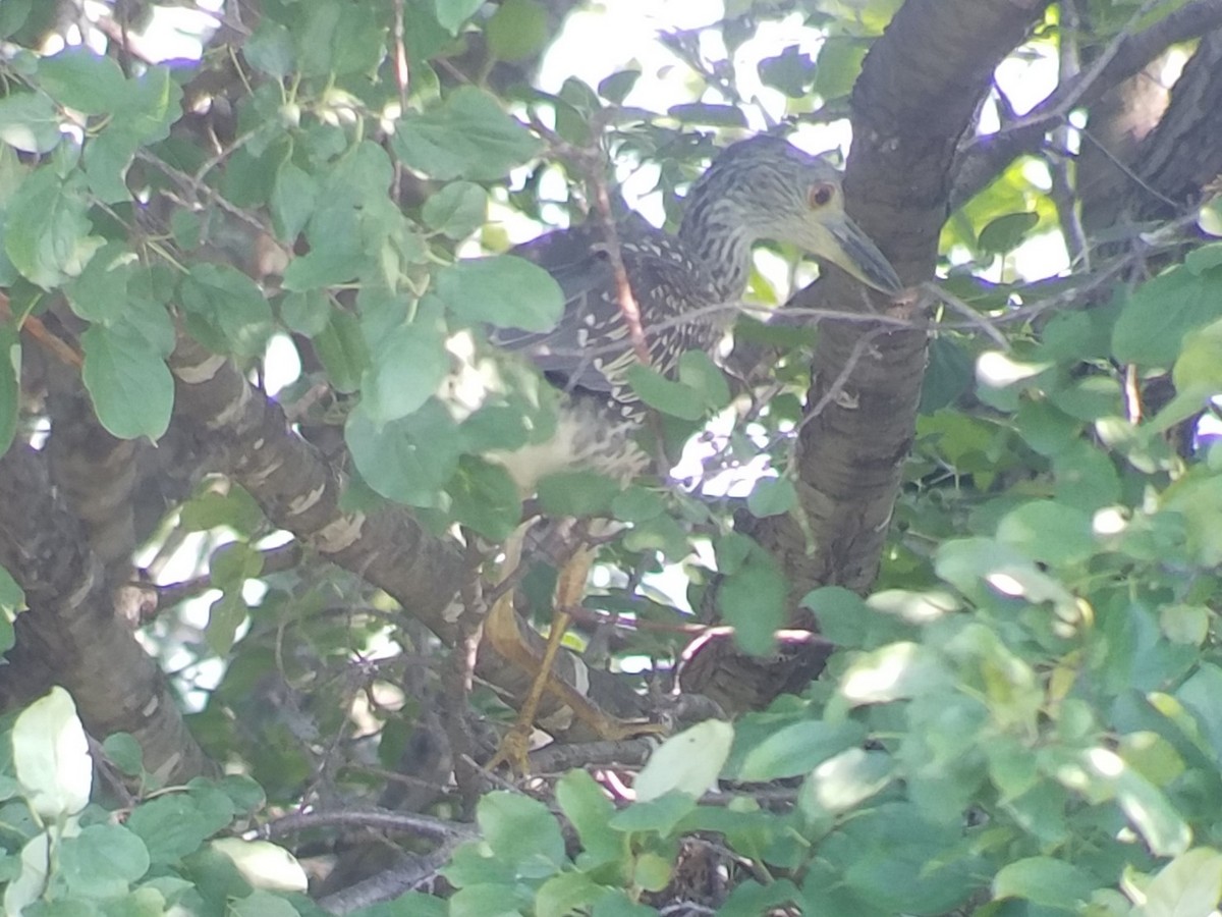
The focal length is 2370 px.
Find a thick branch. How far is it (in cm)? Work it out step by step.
Location: (346, 532)
Opposite edges: (170, 367), (635, 711)
Apparent span = sqrt((635 - 170)**2 + (711 - 367)**2) = 578 px
Physical span ~ 34.5 cm
Depth = focal length * physical span / apparent span = 2370 * 34.5 / 578 = 141.5 cm
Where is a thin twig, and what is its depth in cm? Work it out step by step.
Location: (363, 820)
Opposite edges: (248, 832), (473, 827)
Apparent span = sqrt((473 - 248)**2 + (832 - 827)**2) = 225 px
Physical span ~ 11.3 cm
Depth = focal length * physical span / apparent span = 2370 * 11.3 / 225 = 119.0 cm
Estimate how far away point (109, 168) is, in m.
0.972
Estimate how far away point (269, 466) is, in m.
1.383
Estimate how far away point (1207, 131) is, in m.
1.453
